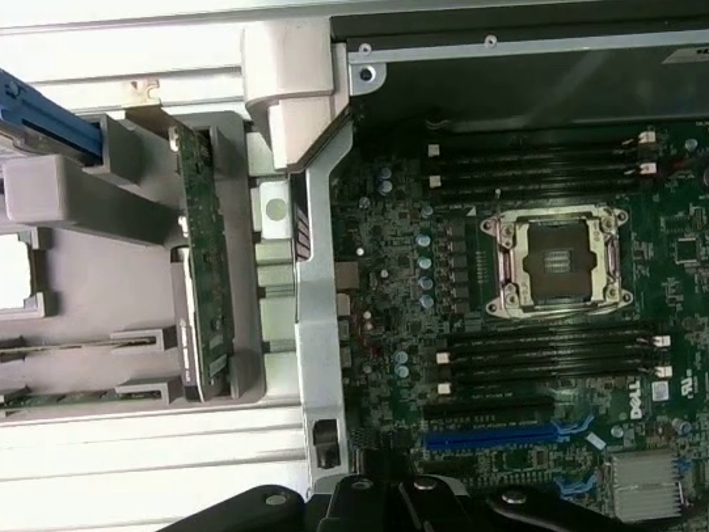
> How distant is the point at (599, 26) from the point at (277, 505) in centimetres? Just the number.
21.2
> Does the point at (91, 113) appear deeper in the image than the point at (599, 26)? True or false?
True
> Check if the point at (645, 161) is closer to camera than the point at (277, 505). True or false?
False
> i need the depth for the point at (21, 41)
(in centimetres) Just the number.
37.8
